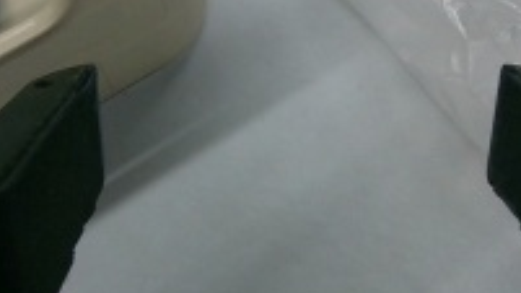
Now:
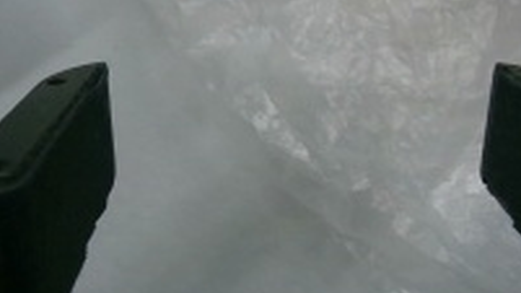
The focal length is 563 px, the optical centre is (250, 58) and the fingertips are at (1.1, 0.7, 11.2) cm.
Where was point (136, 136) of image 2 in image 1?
[394, 176]
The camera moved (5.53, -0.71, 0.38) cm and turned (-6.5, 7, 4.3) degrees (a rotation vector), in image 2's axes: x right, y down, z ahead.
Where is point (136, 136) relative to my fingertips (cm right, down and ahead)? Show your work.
In image 1: (394, 176)
Lens distortion: small
Without the rotation = (394, 176) rotated by (6.5, -7, -4.3) degrees = (327, 100)
Shift in x = 327 - 136 = 191 px
Pixels from centre = 327 - 250 = 77 px
Depth = (focal length * move right - pixels from centre * move ahead) / shift = (563 * 5.53 - 77 * 0.38) / 191 = (3113.39 - 29.26) / 191 = 3084.13 / 191 = 16.1 cm
Right of the camera = (x - centre x) * depth / focal length = (136 - 250) * 16.1 / 563 = -3.3 cm
Down from the camera = (y - centre y) * depth / focal length = (136 - 58) * 16.1 / 563 = 2.2 cm
Offset = (right, down, depth) - fingertips = (-3.3, 2.2, 16.1) - (1.1, 0.7, 11.2) = (-4.4, 1.5, 4.9) cm
Between the fingers? no
